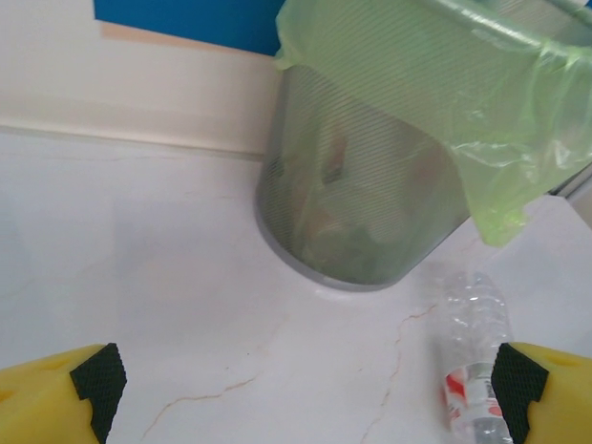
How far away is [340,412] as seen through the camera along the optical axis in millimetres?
313

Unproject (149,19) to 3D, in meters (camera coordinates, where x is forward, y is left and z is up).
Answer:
(0.374, 0.147, 0.203)

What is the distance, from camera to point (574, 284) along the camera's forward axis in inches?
20.80

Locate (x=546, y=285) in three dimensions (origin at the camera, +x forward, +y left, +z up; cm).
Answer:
(51.0, -34.6, -8.7)

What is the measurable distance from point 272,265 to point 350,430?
168 mm

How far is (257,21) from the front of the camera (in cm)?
39.7

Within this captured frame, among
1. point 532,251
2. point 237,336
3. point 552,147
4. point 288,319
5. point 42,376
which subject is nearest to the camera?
point 42,376

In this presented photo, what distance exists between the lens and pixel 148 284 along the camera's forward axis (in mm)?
338

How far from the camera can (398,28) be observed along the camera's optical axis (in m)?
0.203

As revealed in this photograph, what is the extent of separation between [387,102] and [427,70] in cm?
3.3

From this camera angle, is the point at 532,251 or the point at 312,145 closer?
the point at 312,145

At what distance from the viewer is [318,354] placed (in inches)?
13.46

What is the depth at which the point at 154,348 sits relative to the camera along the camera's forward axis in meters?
0.302

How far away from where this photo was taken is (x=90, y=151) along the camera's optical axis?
42.1cm

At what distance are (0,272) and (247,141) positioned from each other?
0.309m

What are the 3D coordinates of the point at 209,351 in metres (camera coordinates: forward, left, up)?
(0.314, 0.072, -0.109)

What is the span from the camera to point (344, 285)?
391 millimetres

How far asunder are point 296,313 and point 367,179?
15.3cm

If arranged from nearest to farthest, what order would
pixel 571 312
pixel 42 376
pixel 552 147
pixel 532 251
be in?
pixel 42 376 → pixel 552 147 → pixel 571 312 → pixel 532 251

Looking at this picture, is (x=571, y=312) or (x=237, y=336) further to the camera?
(x=571, y=312)

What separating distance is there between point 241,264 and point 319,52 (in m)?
0.216

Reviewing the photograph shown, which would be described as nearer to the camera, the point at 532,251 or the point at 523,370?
the point at 523,370

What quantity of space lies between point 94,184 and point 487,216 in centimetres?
37.2
